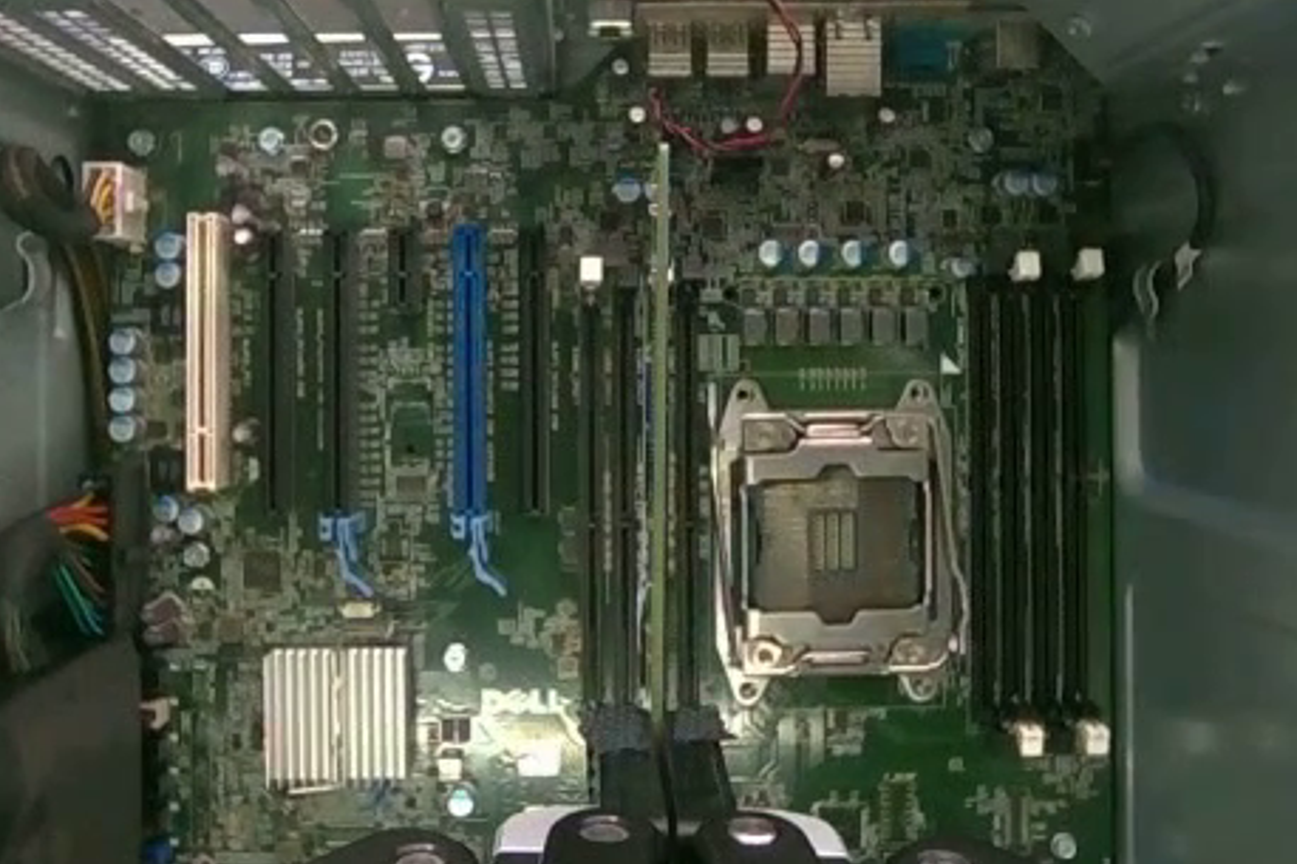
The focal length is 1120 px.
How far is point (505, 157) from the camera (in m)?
0.362
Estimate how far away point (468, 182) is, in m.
0.361
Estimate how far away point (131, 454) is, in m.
0.355
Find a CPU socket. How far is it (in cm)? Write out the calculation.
Position in the image: (836, 542)
Edges: (830, 412), (845, 673)
Size in the image = sqrt((845 - 830)^2 + (673 - 412)^2) = 261 px
Actual size: about 8.3 cm
Depth = focal length * actual size / size in the image = 1120 * 8.3 / 261 = 35.6 cm
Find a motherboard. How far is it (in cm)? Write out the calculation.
Position in the image: (539, 412)
Edges: (156, 486), (1109, 449)
Size in the image = sqrt((1109 - 156)^2 + (486 - 449)^2) = 954 px
Actual size: about 30.8 cm
Depth = focal length * actual size / size in the image = 1120 * 30.8 / 954 = 36.2 cm
